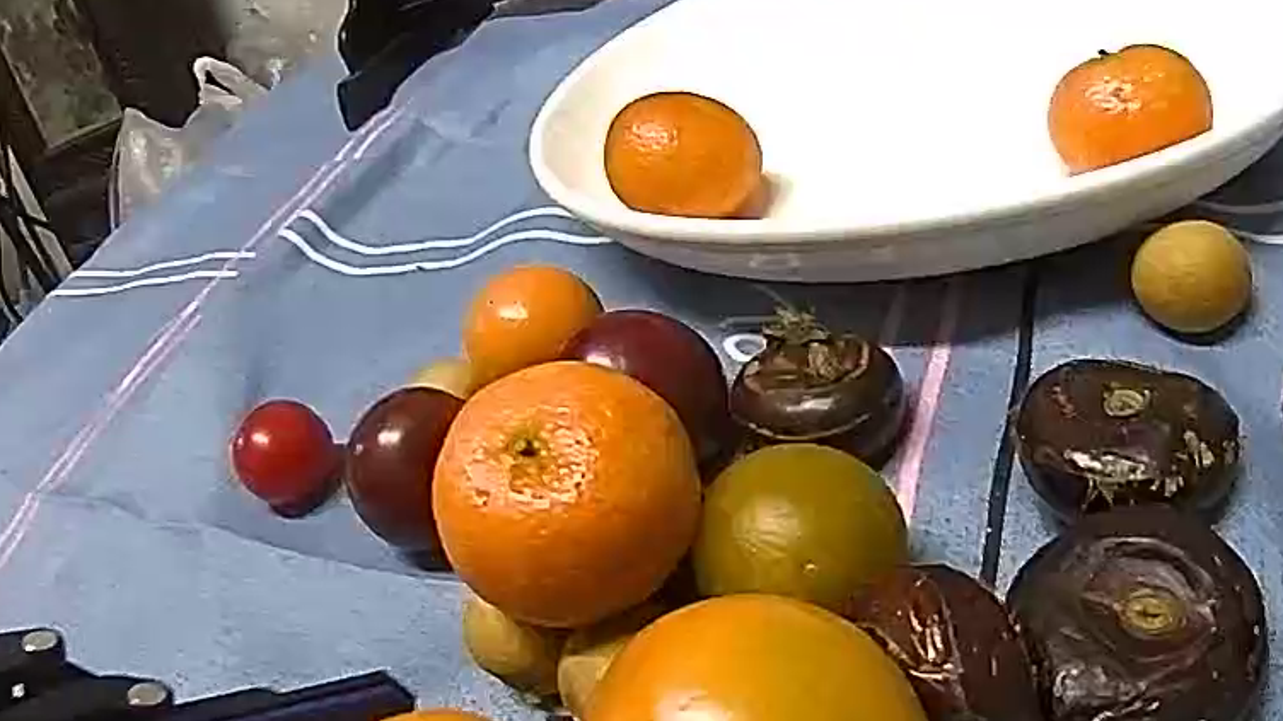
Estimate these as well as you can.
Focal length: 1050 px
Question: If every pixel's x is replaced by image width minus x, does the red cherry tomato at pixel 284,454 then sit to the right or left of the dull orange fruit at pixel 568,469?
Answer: right

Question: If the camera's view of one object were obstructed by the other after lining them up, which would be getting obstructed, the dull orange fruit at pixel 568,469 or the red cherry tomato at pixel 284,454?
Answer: the red cherry tomato

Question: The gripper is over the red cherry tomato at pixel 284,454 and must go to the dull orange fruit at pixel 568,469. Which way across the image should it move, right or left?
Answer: right

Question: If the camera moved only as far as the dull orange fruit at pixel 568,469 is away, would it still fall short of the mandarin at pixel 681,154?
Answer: yes

